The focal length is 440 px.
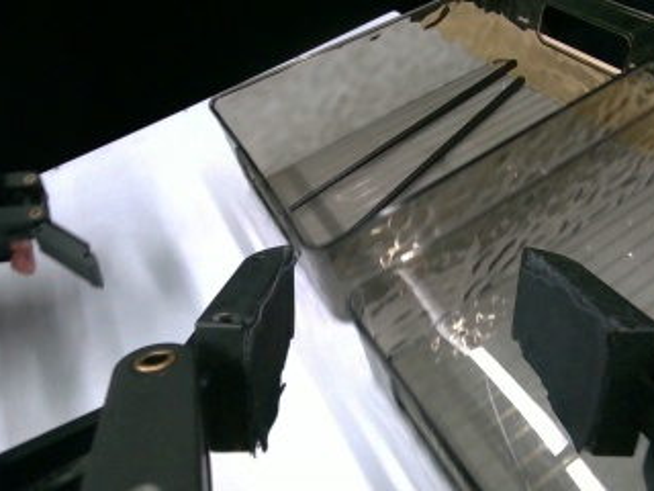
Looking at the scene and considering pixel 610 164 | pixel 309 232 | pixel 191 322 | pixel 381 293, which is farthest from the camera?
pixel 309 232

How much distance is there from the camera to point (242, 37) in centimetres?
53.8

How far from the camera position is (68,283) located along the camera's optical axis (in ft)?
1.096

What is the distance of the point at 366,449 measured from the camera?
217 millimetres

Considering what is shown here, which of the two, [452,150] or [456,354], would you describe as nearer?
[456,354]

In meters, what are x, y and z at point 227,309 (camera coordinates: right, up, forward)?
(-0.016, -0.011, 0.074)

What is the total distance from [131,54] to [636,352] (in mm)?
565

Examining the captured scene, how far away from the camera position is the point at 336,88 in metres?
0.338

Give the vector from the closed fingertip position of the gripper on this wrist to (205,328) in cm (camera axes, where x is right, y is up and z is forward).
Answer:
(-3.6, -0.4, -4.1)

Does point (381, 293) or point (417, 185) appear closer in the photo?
point (381, 293)

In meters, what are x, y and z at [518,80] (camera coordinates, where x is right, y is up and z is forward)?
(0.163, 0.141, 0.367)

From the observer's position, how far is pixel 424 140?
34.5 centimetres

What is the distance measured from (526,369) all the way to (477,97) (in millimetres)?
237

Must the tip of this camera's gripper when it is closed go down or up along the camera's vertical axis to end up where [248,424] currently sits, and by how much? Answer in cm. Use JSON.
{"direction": "down", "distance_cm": 1.9}

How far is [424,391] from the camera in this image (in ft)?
0.745

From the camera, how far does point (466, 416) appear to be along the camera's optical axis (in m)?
0.215

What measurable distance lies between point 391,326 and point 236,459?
10.5cm

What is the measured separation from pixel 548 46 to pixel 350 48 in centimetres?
16.4

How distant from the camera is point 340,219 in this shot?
0.315 metres

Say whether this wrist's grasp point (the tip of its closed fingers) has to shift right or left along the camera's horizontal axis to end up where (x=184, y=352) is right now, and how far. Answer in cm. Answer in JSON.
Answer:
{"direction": "left", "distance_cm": 3.9}

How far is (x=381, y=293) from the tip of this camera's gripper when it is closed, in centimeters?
8.4

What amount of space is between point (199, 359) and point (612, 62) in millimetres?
367

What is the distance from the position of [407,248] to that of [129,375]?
181 millimetres

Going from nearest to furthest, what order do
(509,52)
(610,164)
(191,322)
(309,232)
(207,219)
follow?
(610,164), (191,322), (309,232), (207,219), (509,52)

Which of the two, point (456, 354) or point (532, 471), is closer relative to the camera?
point (532, 471)

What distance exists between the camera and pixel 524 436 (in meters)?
0.203

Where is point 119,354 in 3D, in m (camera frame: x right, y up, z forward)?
(-0.129, -0.069, 0.286)
